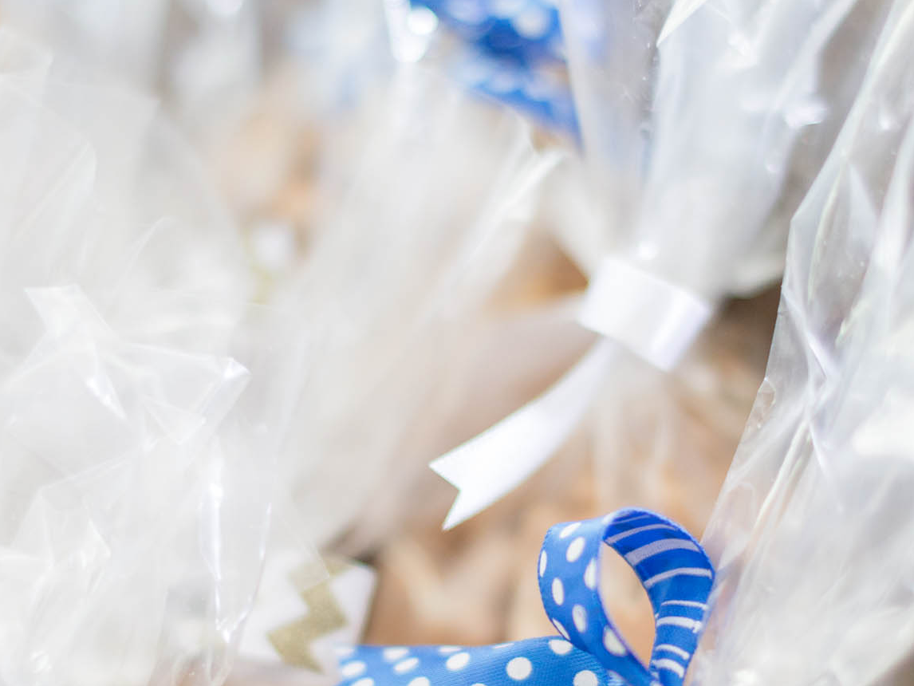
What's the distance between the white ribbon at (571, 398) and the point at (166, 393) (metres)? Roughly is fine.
Around 0.09m, point to point.

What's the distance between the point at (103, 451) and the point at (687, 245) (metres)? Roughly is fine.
Around 0.12m, point to point.

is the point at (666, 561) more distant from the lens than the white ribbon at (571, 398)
No.

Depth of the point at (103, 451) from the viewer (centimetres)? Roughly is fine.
Looks like 29cm.

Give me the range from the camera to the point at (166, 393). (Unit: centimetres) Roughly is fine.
About 30cm.

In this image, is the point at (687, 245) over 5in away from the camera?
Yes.

